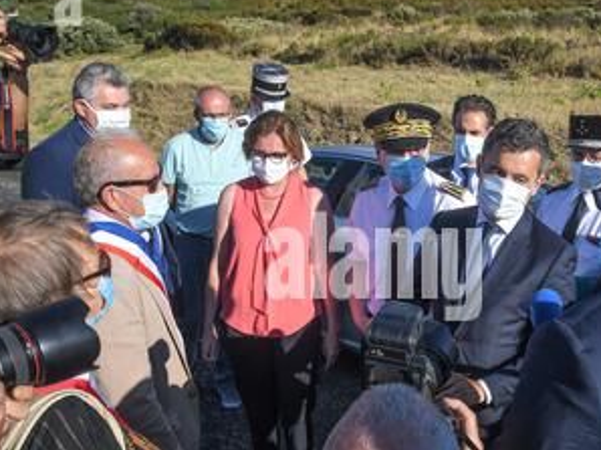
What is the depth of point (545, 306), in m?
2.320
